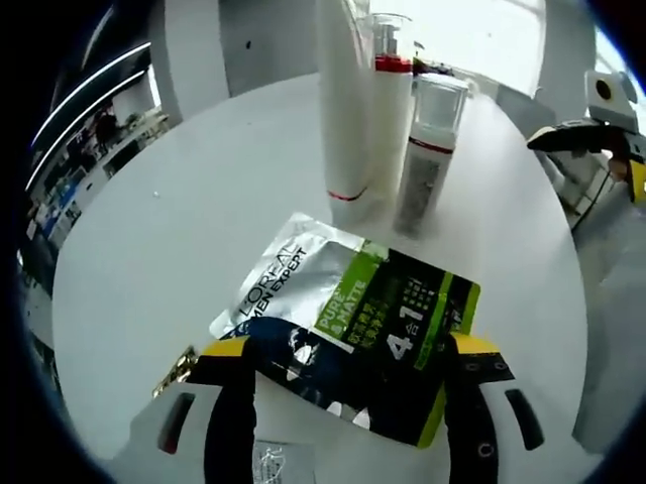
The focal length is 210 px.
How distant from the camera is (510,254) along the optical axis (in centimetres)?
15.6

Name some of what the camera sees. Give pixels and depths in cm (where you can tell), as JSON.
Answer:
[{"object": "red band", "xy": [393, 65]}, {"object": "round white table", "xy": [172, 222], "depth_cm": 19.1}, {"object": "clear-capped bottle", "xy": [429, 151]}, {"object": "tall white tube", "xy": [343, 101], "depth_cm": 9.3}, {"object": "small gold foil packet", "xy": [174, 369]}]

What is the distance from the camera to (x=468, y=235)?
170 mm

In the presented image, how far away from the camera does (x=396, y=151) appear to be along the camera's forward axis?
0.15 meters

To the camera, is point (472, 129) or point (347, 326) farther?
point (472, 129)

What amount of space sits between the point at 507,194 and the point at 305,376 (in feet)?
0.97

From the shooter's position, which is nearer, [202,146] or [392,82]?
[392,82]

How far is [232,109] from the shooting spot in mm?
518

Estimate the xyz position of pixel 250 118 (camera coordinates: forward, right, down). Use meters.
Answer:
(0.405, -0.220, -0.308)

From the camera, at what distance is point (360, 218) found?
6.89 inches

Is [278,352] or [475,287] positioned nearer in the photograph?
[278,352]

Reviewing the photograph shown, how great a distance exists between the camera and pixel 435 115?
0.09 metres

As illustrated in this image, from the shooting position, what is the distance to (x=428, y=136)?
102 millimetres

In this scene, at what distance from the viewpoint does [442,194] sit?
20.5 centimetres

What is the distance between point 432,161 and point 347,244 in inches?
3.34

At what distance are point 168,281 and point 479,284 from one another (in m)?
0.27

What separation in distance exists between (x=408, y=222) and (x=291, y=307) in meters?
0.10

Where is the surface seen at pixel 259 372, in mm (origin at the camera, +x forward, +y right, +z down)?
(105, -50, 74)
